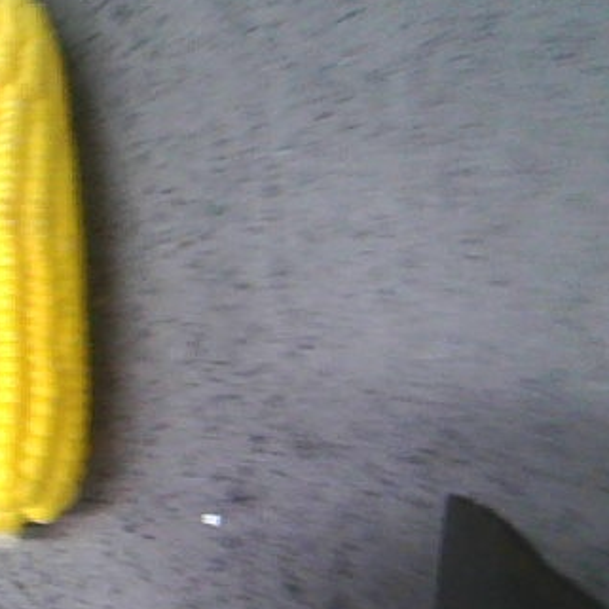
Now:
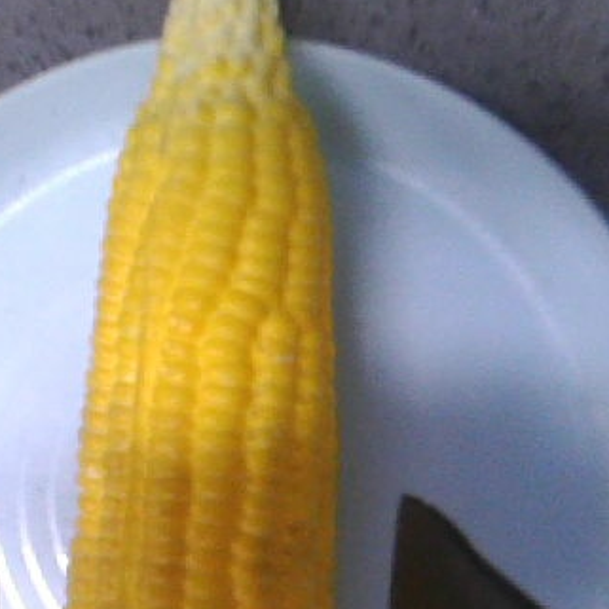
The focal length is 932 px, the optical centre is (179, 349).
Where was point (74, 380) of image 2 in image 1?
out of view
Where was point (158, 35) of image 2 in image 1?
out of view
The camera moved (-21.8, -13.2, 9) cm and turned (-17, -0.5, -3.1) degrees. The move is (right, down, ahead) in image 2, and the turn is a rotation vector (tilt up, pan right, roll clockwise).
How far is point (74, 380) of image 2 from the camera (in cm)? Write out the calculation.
Same point in image 1: out of view, so can't triangulate
Depth by eye ≈ 20.4 cm
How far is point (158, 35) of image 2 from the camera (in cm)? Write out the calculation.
Same point in image 1: out of view, so can't triangulate
Depth by eye ≈ 20.6 cm
